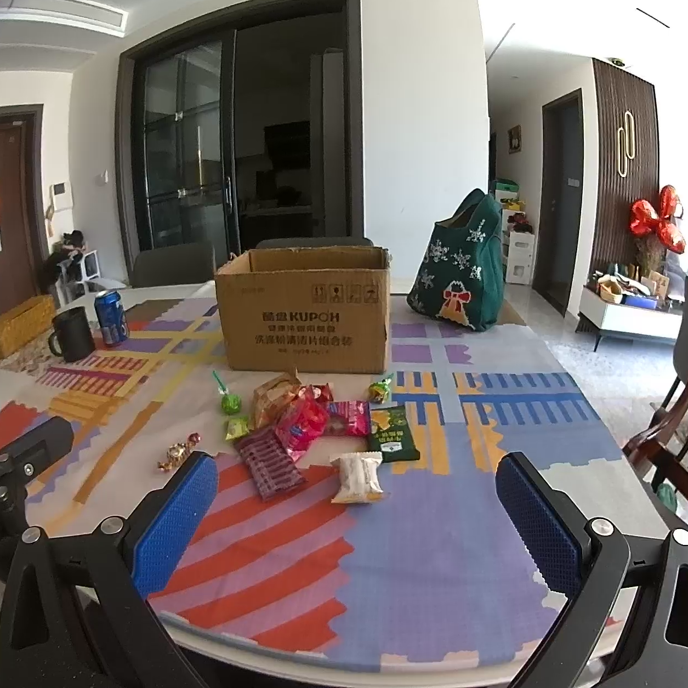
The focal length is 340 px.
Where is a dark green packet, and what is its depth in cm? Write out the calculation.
Position in the image: (390, 436)
Edge pixels: (367, 438), (411, 432)
Size in pixels = sqrt((411 - 367)^2 + (438 - 432)^2) = 44 px
Physical size: about 4.6 cm
Depth = focal length * physical size / size in pixels = 340 * 4.6 / 44 = 35.5 cm
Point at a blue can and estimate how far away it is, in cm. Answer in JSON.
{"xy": [110, 310], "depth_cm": 53.3}
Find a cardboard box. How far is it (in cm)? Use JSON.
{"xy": [293, 308], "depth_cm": 41.8}
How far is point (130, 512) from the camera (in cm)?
24.0
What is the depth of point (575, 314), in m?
2.362
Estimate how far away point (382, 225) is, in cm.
152.1
